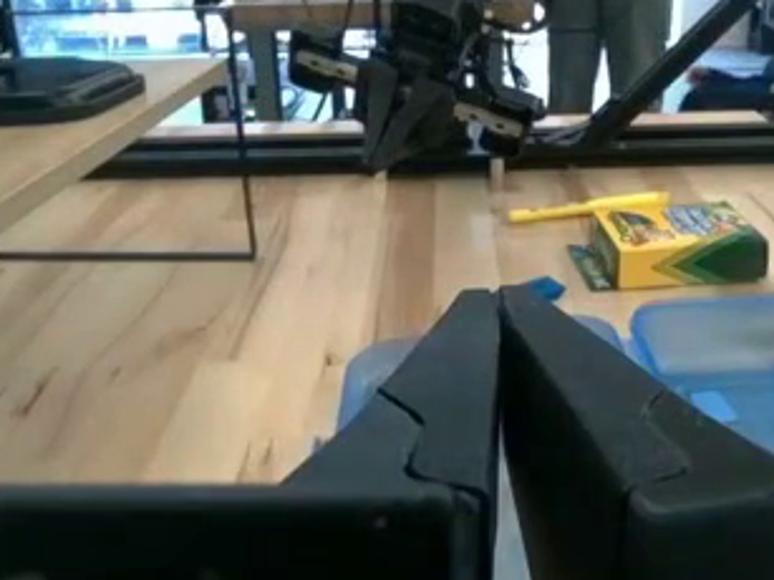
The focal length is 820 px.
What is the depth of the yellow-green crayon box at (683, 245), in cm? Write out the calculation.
Actual size ≈ 11.4 cm
Edges: (591, 250), (765, 241)
Size in the image = √((765 − 591)² + (250 − 241)²) = 174 px
Depth = focal length × actual size ÷ size in the image = 820 × 11.4 ÷ 174 = 53.7 cm
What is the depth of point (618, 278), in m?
0.539
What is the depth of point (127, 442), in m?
0.396
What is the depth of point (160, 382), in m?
0.446
